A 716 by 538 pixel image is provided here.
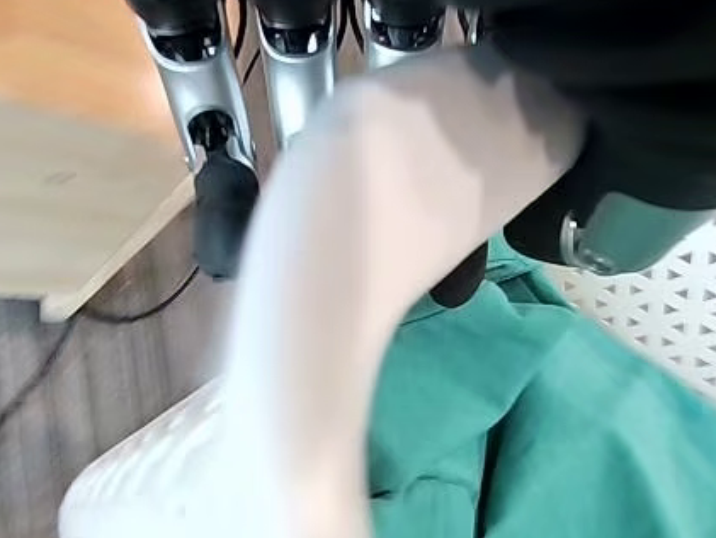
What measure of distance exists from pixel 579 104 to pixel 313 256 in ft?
0.122

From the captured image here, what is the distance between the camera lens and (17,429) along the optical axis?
1.911ft

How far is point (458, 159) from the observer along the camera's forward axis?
0.222 ft

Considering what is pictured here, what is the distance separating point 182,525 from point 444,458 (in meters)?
0.076

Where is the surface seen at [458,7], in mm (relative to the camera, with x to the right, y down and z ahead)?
(12, -30, 62)

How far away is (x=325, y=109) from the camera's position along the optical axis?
0.062m

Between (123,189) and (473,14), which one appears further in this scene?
(123,189)

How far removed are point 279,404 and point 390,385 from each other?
0.342 feet

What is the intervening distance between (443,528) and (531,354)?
0.216 feet

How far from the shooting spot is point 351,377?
6.7 centimetres

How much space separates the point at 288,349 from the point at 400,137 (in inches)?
1.13

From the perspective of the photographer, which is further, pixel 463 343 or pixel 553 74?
pixel 463 343

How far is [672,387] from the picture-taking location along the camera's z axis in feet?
0.662

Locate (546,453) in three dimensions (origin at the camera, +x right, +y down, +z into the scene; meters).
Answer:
(0.063, 0.062, 0.176)

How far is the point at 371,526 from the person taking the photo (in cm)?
14.4

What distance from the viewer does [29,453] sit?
0.584m

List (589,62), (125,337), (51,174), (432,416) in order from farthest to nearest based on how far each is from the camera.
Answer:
1. (125,337)
2. (51,174)
3. (432,416)
4. (589,62)

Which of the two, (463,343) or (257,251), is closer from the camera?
(257,251)

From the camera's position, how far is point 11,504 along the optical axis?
1.845ft

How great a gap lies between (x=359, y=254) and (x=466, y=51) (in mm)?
28

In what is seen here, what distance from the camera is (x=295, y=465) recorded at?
0.065 meters

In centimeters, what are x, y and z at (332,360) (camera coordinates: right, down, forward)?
(-0.3, 1.1, 6.5)

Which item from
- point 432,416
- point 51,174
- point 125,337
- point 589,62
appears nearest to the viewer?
point 589,62
